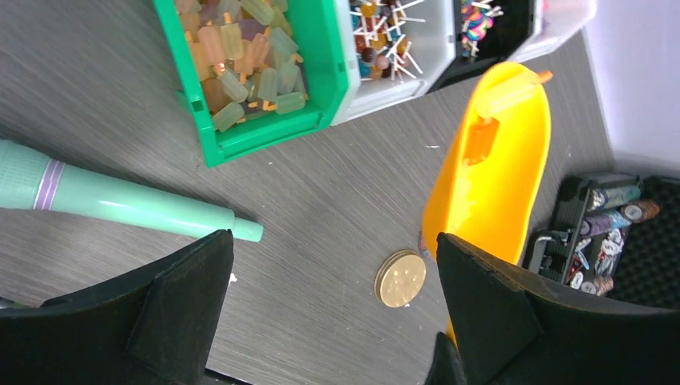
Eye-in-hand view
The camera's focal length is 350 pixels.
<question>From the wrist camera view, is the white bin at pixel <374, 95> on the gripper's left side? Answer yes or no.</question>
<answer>No.</answer>
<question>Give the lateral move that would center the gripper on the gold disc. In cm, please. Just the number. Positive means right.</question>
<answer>8.7</answer>
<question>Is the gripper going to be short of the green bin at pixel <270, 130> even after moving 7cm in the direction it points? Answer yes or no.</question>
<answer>Yes.</answer>
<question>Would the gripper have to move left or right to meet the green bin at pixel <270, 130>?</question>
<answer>left</answer>
